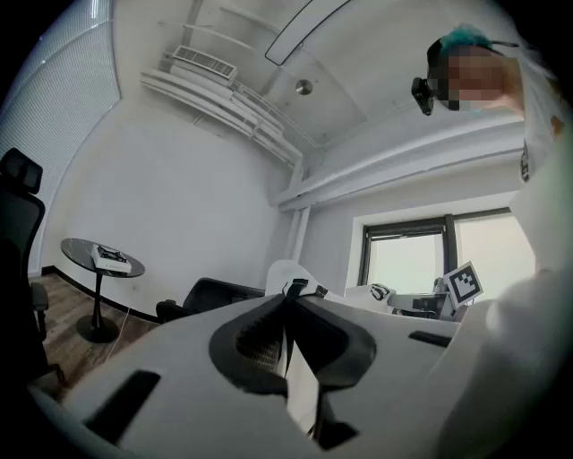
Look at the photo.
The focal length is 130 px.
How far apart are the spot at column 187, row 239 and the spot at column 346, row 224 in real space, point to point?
~194 cm

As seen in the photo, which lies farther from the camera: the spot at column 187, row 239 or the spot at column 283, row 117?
the spot at column 283, row 117

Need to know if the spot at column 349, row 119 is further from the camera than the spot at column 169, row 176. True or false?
true

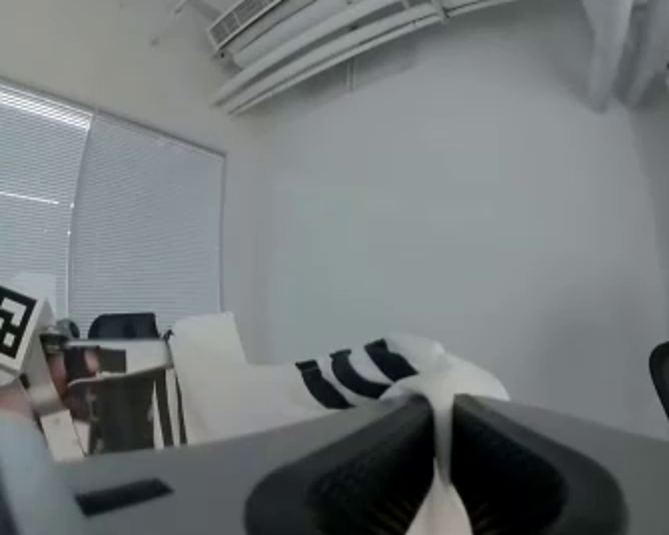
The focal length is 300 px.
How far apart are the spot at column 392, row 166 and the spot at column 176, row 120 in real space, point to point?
~186 cm

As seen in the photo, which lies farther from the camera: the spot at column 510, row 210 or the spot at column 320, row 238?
the spot at column 320, row 238

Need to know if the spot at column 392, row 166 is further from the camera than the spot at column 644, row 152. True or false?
true

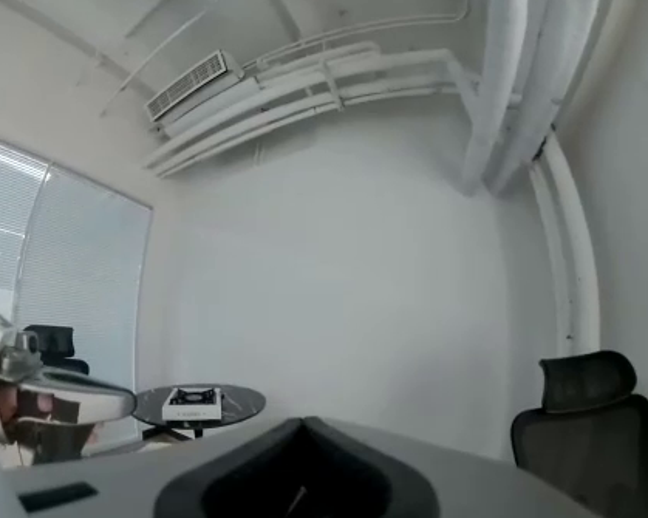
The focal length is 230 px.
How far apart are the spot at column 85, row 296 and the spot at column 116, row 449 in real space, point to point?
~140 cm

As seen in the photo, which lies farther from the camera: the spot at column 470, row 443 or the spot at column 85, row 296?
the spot at column 85, row 296

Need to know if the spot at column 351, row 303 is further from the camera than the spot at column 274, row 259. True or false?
false

